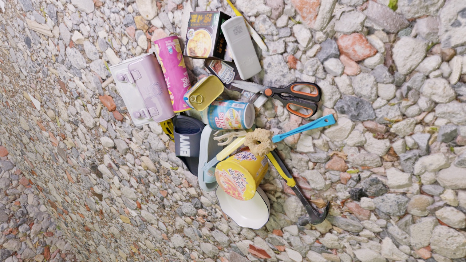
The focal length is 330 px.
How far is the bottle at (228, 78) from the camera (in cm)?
88.6
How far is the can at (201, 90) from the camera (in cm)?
91.5
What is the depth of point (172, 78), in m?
0.93
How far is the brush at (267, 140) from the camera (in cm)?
87.1
